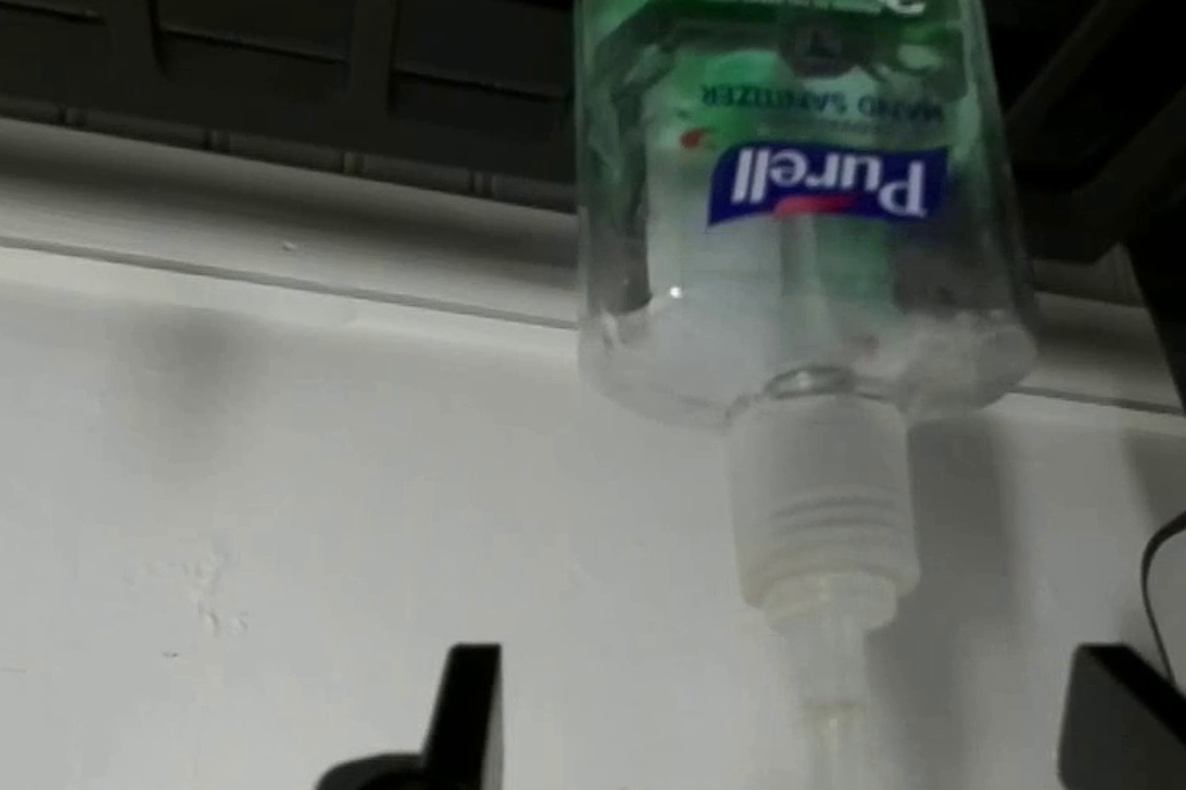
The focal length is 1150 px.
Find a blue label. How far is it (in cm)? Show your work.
Position in the image: (781, 179)
Opposite edges: (713, 184), (944, 181)
Apparent span = sqrt((944 - 713)**2 + (184 - 181)**2) = 231 px
Physical span ~ 4.0 cm
Distance from the camera = focal length * physical span / apparent span = 1150 * 4.0 / 231 = 19.9 cm
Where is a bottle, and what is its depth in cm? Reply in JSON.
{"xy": [809, 300], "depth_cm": 19.4}
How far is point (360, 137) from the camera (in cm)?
27.8
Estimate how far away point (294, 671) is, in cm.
33.2
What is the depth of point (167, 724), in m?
0.317
